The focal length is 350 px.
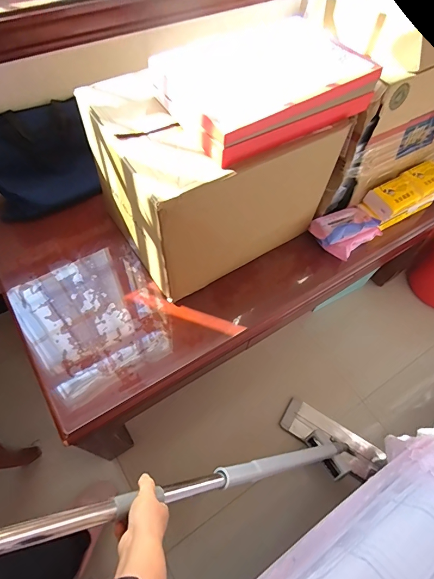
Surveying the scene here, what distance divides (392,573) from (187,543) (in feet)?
2.087

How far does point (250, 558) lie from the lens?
3.342 feet

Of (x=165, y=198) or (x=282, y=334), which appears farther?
(x=282, y=334)

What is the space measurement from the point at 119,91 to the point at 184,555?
1220 mm

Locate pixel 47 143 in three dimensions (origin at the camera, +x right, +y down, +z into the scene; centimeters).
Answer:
(-42.4, -36.3, 88.6)

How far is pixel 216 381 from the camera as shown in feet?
5.423

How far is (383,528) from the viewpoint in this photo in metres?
0.698

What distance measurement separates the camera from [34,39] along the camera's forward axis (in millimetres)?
761

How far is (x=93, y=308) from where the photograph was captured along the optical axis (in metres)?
0.848

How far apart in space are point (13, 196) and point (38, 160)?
11.3 cm

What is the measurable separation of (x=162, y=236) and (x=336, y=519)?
0.732 metres

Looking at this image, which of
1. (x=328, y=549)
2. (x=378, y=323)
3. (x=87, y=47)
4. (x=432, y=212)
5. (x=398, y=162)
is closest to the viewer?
(x=328, y=549)

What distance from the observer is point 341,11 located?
82.2 centimetres

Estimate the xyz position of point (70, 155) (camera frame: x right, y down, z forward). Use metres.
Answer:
(-0.381, -0.347, 0.922)

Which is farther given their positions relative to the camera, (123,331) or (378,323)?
(378,323)

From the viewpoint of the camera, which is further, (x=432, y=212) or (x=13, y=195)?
(x=432, y=212)

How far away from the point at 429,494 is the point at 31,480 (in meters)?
1.082

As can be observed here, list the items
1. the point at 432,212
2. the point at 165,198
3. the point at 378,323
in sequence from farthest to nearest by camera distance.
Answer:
the point at 378,323, the point at 432,212, the point at 165,198

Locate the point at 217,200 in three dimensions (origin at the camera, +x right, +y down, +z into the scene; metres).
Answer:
(0.002, -0.167, 0.666)

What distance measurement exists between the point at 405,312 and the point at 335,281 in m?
0.656

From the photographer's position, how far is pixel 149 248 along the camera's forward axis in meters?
0.789

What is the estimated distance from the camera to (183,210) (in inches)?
24.36

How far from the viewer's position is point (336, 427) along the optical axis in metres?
1.271
